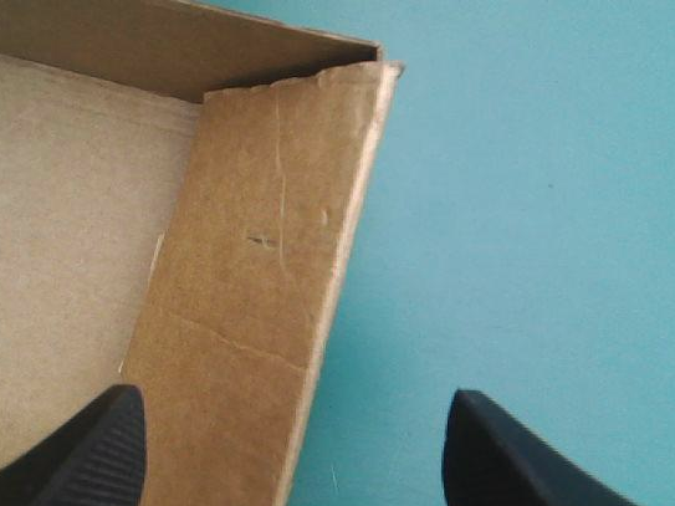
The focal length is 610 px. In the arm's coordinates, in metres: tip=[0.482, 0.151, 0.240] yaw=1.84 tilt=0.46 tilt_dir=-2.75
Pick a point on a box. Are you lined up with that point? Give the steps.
Box: at (131, 177)
Where the gripper would land: (299, 411)
Gap right in the image ≈ -0.076 m
Gap up in the image ≈ 0.082 m
Image right, in the arm's axes = (cos(yaw), sin(yaw)) = (cos(1.84), sin(1.84)) = (-0.266, 0.964)
Image up, in the arm's axes = (-sin(yaw), cos(yaw)) = (-0.964, -0.266)
Move = gap right × image right + gap up × image up = -0.076 × (-0.266, 0.964) + 0.082 × (-0.964, -0.266) = (-0.059, -0.095) m
Target = tip + move = (0.482, 0.151) + (-0.059, -0.095) = (0.423, 0.056) m
Distance to move = √((-0.059)² + (-0.095)²) = 0.112 m
Lined up (within 0.02 m)? 0.112 ≥ 0.02, so no
